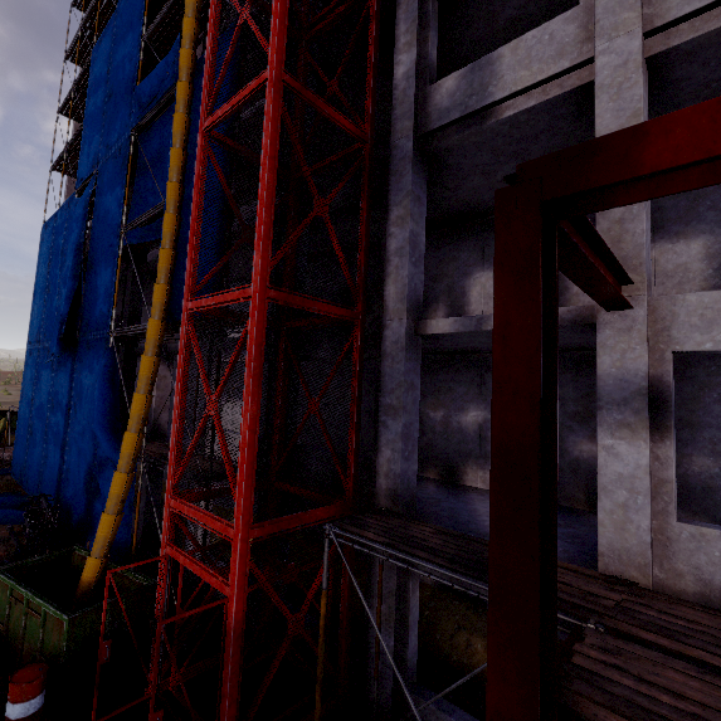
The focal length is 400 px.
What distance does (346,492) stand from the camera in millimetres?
8465

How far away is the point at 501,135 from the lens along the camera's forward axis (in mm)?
7957

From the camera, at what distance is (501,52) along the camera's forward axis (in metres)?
7.42

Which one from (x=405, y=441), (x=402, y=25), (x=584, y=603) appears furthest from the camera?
(x=402, y=25)

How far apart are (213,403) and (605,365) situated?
21.2 feet

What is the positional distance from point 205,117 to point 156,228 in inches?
270

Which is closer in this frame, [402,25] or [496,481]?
[496,481]

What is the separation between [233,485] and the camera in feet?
22.3

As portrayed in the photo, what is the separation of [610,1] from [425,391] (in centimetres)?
933

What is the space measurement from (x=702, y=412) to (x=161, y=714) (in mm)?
10779

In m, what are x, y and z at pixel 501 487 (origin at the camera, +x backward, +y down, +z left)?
(-2.73, 0.85, -0.95)

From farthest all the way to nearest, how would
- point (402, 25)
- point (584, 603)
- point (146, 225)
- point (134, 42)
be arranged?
point (134, 42), point (146, 225), point (402, 25), point (584, 603)

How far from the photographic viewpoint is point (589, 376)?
9594 millimetres

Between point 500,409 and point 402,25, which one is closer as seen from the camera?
point 500,409

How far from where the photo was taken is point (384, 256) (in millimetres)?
8893

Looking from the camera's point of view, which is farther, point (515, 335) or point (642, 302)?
point (642, 302)

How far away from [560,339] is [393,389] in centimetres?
344

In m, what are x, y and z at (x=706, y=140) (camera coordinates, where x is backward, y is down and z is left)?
(-2.15, -1.19, -1.86)

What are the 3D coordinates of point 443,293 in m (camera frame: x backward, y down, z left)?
(-12.43, -2.07, -2.58)

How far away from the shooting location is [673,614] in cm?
446

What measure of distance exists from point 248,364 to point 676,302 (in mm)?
6292

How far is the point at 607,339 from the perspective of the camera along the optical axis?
5.78 m

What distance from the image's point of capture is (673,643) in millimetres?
3924
